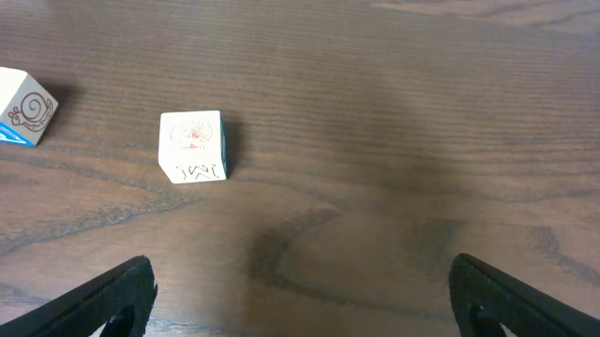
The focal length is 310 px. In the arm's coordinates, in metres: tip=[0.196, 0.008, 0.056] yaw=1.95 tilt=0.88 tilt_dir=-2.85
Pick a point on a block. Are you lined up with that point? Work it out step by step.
Block: pixel (28, 104)
Going straight down, the gripper lands at: (283, 292)
Gap right in the picture ≈ -0.139 m
Gap up in the picture ≈ 0.088 m
Picture right, in the arm's axes = (cos(yaw), sin(yaw)) = (cos(1.95), sin(1.95)) = (-0.370, 0.929)
Picture up, in the arm's axes = (-sin(yaw), cos(yaw)) = (-0.929, -0.370)
Move = gap right × picture right + gap up × picture up = -0.139 × (-0.370, 0.929) + 0.088 × (-0.929, -0.370) = (-0.030, -0.162) m
Goal = tip + move = (0.196, 0.008) + (-0.030, -0.162) = (0.166, -0.154) m
Distance to move = √((-0.030)² + (-0.162)²) = 0.165 m
Lined up (within 0.02 m)? 0.165 ≥ 0.02, so no
